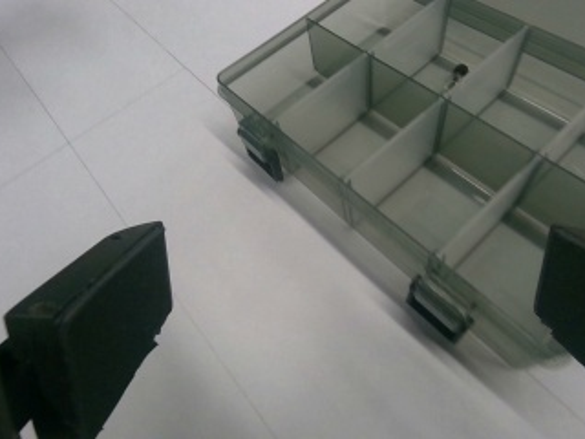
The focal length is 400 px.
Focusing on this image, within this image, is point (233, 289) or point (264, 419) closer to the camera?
point (264, 419)

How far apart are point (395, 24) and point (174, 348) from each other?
0.244 m

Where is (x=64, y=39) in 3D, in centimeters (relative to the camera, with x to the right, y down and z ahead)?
(-18.1, -14.3, 32.5)

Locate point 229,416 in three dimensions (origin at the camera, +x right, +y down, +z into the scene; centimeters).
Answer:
(-2.6, 8.3, 16.9)

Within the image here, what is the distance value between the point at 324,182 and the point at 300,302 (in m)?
0.057

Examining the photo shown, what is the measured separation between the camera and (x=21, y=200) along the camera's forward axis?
24.9 cm

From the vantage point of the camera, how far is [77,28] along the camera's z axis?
12.99 inches

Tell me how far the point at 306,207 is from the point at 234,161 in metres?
0.054

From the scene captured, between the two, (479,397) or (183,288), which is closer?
(479,397)

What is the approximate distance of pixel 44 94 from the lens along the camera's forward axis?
296 mm

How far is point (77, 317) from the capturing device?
63mm

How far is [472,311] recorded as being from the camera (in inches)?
5.35

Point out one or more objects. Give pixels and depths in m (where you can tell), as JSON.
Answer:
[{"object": "latches", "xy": [437, 308], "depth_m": 0.149}, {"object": "small dark screw", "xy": [457, 74]}]

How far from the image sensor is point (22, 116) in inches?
11.32

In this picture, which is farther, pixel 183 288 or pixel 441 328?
pixel 183 288

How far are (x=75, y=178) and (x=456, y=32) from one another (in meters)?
0.255

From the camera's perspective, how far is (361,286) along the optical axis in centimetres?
18.5

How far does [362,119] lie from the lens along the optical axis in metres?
0.230
